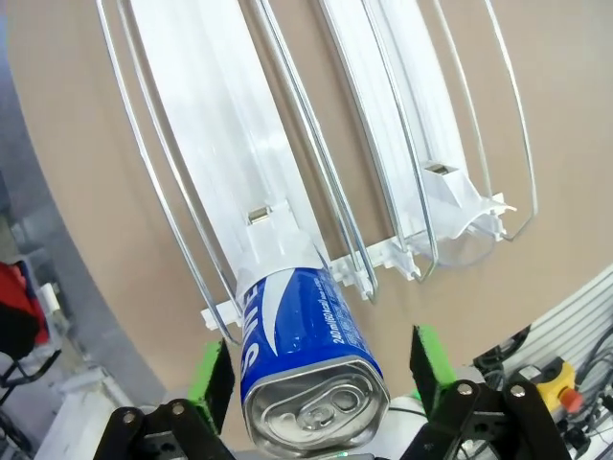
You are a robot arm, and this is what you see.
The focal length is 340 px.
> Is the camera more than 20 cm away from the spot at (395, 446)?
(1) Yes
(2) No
1
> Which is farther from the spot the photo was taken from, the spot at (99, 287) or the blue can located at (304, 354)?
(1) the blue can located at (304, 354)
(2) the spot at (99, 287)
2
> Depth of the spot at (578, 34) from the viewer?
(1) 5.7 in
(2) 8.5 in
2
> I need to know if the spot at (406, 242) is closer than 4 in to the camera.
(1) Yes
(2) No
2
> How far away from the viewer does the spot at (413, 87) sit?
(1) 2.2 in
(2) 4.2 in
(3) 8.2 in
3
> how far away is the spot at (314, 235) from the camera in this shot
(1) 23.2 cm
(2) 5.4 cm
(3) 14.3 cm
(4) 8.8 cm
1
